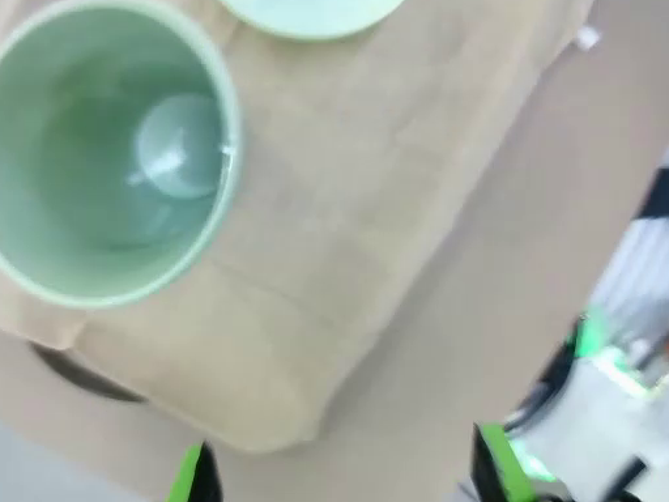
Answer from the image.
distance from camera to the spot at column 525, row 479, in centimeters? The depth of the spot at column 525, row 479 is 9.9 centimeters.
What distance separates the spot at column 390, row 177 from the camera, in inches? Relative to the camera, the spot at column 390, row 177 sits at a depth of 10.9 inches.
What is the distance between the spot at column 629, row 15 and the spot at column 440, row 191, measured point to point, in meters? From the spot at column 629, row 15 to the spot at column 440, row 191 it is 0.219 meters.
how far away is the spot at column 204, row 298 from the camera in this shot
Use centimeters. The distance between the lens and the spot at column 204, row 298 is 29.0 centimeters.
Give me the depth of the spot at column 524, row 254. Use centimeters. The estimated depth of the spot at column 524, row 254 from the camera is 31.4 centimeters.
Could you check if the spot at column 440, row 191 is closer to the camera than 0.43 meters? Yes.
